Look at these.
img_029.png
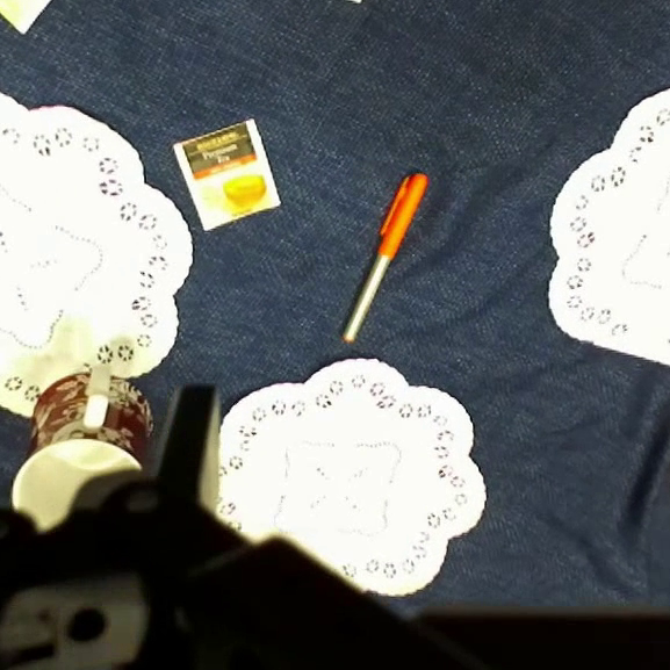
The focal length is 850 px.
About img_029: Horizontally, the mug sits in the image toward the left.
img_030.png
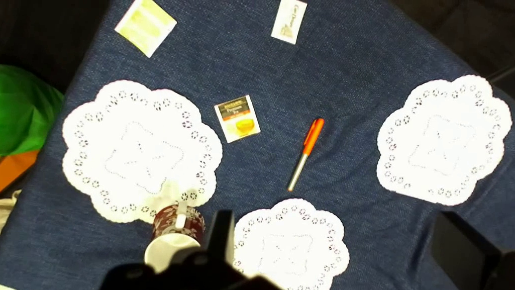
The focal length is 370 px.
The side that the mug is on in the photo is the left.
